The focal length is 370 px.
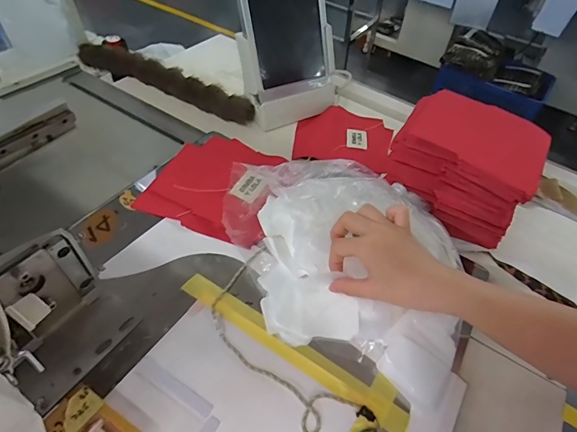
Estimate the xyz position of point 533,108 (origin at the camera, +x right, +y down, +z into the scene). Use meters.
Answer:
(1.376, -0.607, 1.978)

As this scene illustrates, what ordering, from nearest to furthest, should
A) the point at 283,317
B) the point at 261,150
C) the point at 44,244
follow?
the point at 44,244 → the point at 283,317 → the point at 261,150

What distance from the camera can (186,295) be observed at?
418 mm

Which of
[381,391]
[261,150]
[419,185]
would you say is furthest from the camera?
[261,150]

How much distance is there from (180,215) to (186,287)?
10.1 centimetres

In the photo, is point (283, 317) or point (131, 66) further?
point (131, 66)

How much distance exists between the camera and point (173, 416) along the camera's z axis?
1.109 ft

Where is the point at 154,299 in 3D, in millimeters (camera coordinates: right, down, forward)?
(-138, 87, 405)

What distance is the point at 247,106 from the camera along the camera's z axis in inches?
24.36

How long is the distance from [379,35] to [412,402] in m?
2.585

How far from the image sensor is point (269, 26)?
1.842 ft

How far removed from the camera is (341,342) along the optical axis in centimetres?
38.4

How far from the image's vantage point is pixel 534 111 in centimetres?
202.4

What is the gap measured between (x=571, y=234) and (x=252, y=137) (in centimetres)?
51.4

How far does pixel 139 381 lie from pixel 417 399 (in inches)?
10.18

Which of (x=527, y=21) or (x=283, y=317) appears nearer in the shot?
(x=283, y=317)

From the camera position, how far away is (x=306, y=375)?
0.363m

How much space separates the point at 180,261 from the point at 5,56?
2.292 ft

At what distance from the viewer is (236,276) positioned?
16.83 inches

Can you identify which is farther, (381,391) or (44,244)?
(381,391)

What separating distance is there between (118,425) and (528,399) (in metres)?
0.392

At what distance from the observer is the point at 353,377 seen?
0.362 metres

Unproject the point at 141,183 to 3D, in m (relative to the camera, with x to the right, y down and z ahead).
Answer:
(-0.201, -0.045, 0.534)
